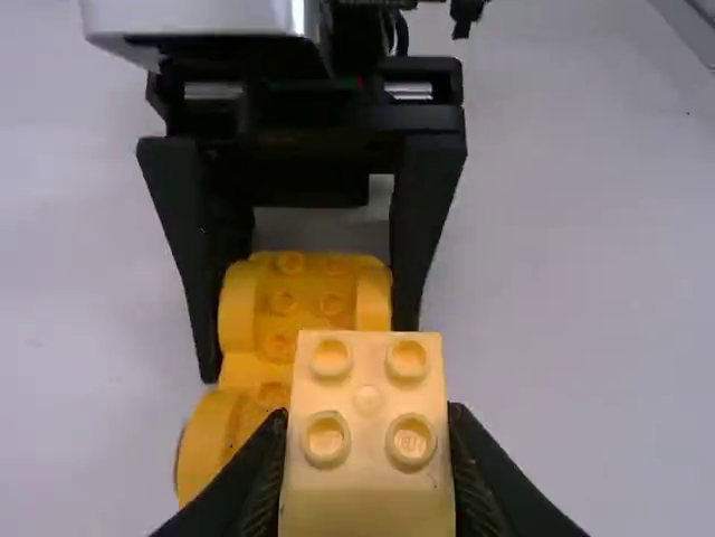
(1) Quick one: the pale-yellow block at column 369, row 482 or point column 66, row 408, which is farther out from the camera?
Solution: point column 66, row 408
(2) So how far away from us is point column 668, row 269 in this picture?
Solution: 19.1 centimetres
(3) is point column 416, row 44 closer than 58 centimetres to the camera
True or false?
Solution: true
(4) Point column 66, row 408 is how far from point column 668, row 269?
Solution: 24.7 centimetres
